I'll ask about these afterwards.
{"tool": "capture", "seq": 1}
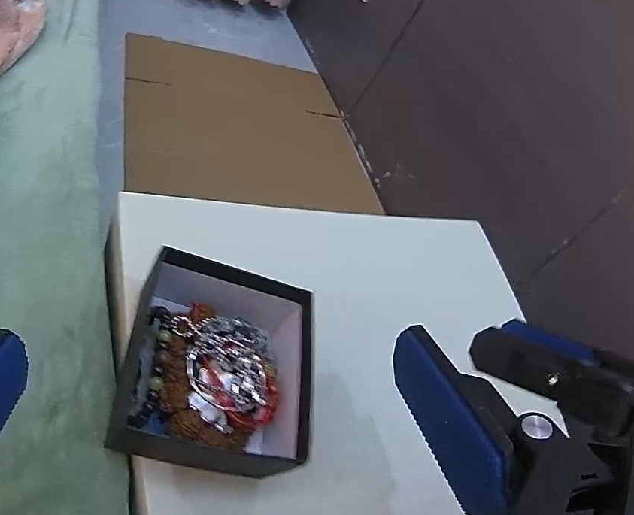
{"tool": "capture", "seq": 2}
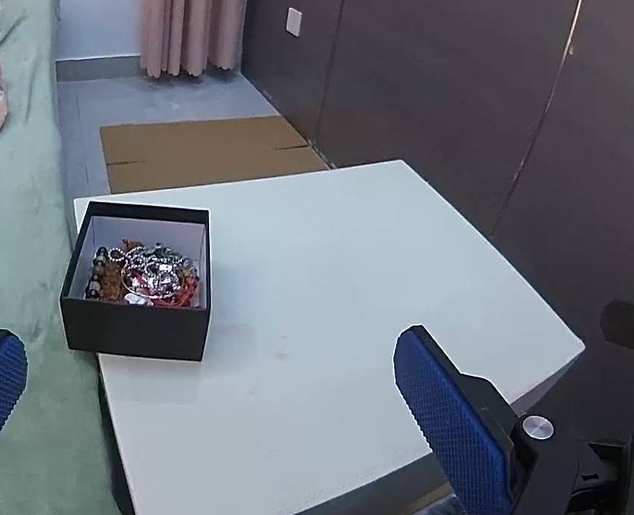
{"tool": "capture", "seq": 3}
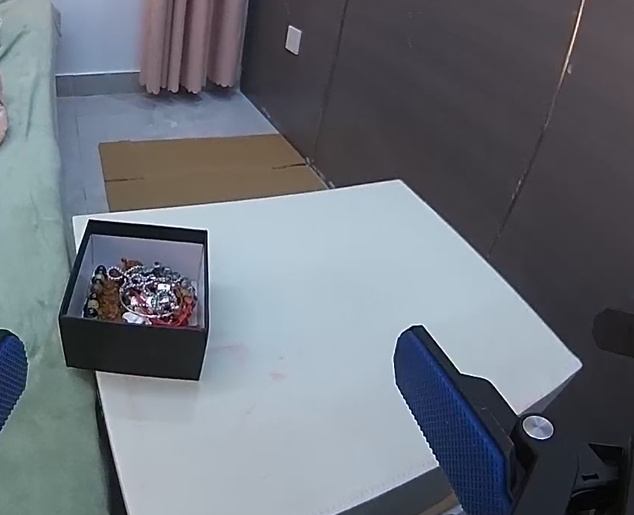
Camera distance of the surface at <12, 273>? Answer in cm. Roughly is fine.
37cm

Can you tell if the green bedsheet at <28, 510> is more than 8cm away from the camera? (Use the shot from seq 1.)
yes

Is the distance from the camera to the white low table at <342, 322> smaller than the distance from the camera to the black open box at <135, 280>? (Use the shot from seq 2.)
no

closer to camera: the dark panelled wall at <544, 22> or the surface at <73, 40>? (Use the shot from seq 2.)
the dark panelled wall at <544, 22>

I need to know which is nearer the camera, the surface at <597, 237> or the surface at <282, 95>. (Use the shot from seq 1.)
the surface at <597, 237>

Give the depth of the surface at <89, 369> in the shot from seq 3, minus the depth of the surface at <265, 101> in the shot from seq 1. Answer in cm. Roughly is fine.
-99cm

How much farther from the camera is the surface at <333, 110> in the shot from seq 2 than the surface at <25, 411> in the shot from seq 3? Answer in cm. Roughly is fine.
114cm

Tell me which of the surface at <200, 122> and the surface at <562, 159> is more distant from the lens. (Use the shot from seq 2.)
the surface at <200, 122>

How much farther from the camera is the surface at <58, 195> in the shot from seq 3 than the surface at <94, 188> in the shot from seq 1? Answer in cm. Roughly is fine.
15cm

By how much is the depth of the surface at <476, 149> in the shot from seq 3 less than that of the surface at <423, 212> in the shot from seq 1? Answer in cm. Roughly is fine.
19cm

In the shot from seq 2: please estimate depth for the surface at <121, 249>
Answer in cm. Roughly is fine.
37cm

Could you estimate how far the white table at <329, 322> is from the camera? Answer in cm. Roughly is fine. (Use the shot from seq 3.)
43cm

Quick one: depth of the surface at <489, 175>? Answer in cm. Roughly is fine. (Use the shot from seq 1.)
98cm

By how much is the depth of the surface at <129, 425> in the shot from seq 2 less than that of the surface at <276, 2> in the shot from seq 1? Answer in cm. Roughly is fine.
134cm

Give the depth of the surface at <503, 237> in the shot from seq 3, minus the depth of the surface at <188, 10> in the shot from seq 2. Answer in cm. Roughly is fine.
-63cm

